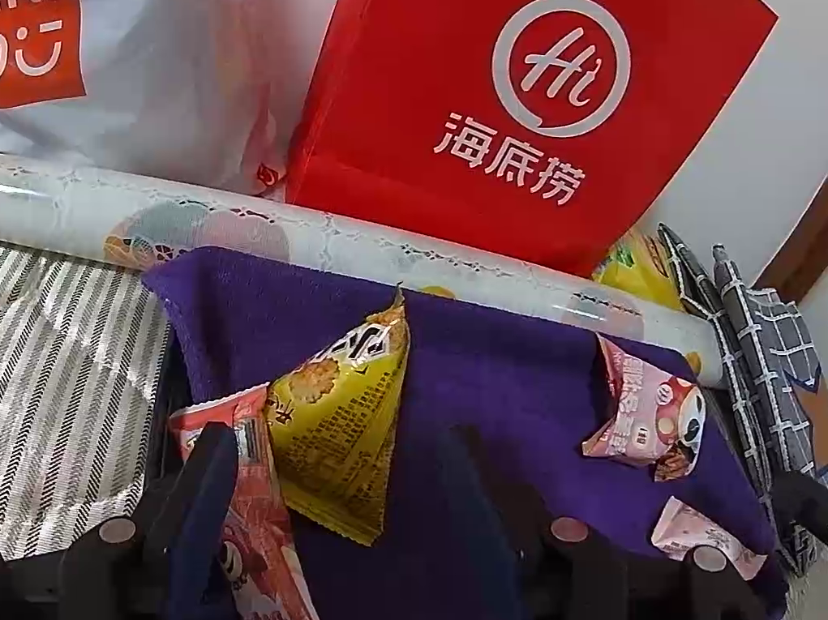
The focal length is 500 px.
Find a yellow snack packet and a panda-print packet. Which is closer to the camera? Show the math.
Yellow snack packet: at (331, 415), depth ≈ 15.8 cm
Panda-print packet: at (659, 415), depth ≈ 22.6 cm
Comparison: 15.8 < 22.6
Closer to the camera: yellow snack packet
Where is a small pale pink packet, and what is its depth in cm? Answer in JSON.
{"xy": [682, 528], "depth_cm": 20.5}
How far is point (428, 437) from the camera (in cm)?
21.3
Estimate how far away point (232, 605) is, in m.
0.124
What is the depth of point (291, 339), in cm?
21.3
